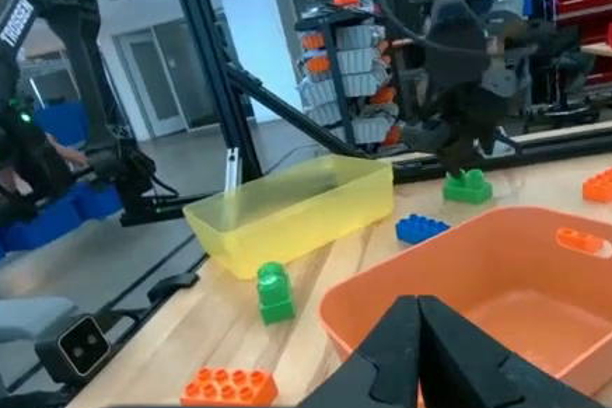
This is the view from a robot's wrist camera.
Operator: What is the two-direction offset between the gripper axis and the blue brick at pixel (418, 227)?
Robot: Right by 4.2 centimeters, down by 12.0 centimeters.
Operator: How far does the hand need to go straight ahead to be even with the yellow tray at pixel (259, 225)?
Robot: 39.4 centimeters.
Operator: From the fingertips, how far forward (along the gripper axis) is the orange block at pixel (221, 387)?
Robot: 17.4 centimeters.
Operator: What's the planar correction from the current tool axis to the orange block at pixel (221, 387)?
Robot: Left by 12.1 centimeters, down by 16.6 centimeters.
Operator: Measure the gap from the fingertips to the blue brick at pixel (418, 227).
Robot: 41.4 centimeters.
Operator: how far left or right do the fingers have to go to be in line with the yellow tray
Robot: Left by 14.0 centimeters.
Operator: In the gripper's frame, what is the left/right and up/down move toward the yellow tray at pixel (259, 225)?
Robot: Left by 14.0 centimeters, down by 11.7 centimeters.
